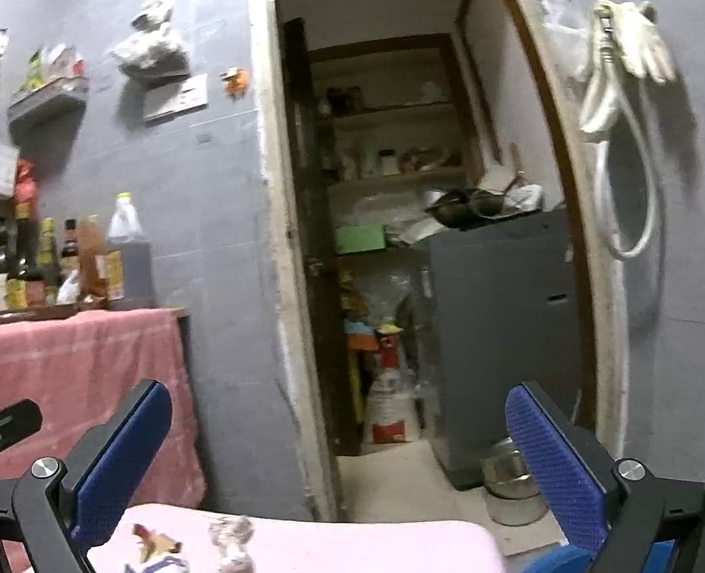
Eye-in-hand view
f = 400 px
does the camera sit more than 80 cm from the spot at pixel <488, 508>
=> Yes.
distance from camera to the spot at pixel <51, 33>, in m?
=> Roughly 0.865 m from the viewpoint.
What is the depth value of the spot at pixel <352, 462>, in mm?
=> Estimated at 1562 mm.
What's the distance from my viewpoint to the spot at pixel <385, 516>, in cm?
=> Depth: 112.8 cm.
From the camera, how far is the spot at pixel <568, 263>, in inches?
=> Roughly 45.8 in.
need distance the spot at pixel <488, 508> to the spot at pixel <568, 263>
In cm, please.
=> They're about 80.0 cm apart.
